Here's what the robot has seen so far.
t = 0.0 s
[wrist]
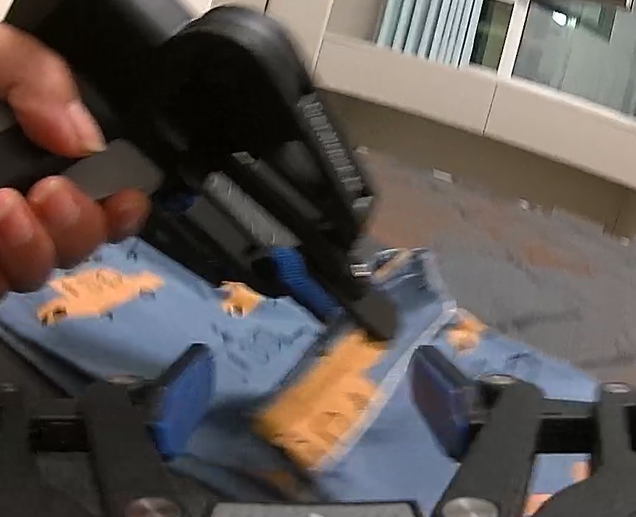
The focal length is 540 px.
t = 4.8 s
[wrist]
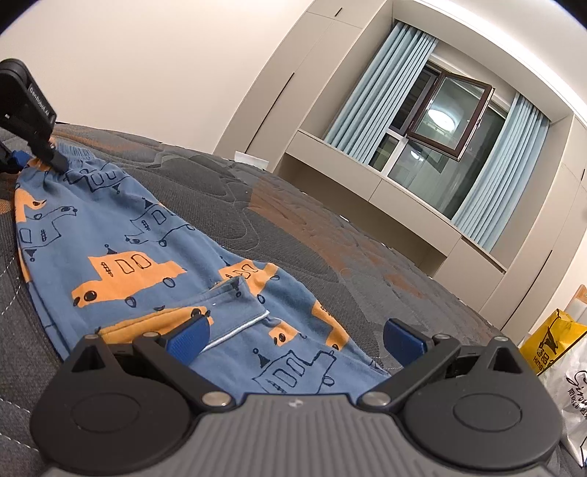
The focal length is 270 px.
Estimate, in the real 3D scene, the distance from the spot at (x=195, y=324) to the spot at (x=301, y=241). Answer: ~0.400 meters
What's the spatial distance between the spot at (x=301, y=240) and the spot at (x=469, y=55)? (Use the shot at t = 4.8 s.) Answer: ~2.600 meters
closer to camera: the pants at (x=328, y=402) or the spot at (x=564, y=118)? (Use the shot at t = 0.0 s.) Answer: The pants at (x=328, y=402)
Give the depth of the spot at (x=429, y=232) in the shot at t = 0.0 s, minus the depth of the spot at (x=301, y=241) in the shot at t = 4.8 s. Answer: 0.230 meters
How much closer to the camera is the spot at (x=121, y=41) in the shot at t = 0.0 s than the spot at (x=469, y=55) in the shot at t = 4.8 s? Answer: 1.459 meters
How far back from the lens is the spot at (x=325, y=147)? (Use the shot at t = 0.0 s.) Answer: ~0.166 meters
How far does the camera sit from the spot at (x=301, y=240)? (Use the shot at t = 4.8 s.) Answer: ~0.524 meters
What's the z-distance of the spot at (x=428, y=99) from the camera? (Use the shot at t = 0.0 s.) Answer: ~1.873 meters
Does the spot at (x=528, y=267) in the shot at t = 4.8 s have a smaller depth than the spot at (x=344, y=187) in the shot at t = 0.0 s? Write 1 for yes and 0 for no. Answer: 0
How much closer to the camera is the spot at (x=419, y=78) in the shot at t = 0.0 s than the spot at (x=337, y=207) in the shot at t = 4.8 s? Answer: 0.308 meters
